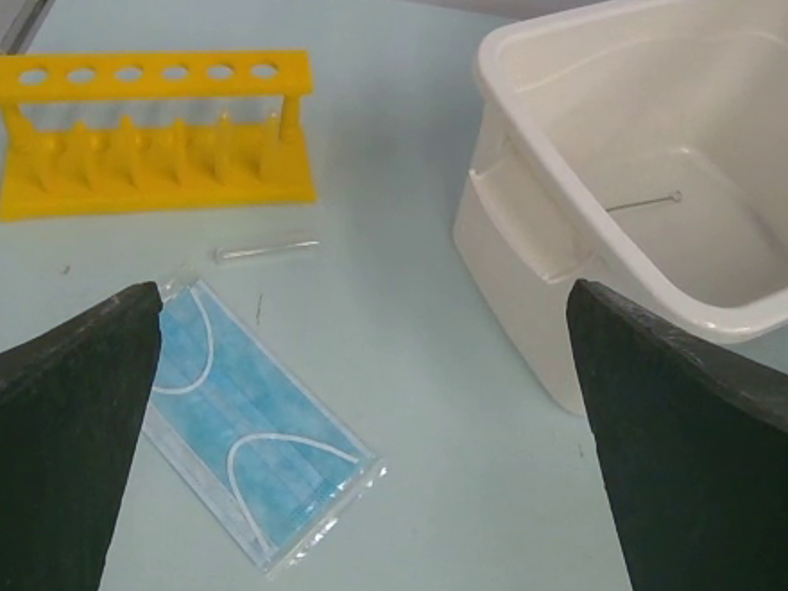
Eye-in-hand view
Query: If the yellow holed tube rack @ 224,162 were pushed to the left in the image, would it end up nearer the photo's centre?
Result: no
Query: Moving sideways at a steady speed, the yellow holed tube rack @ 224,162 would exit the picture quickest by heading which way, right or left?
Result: left
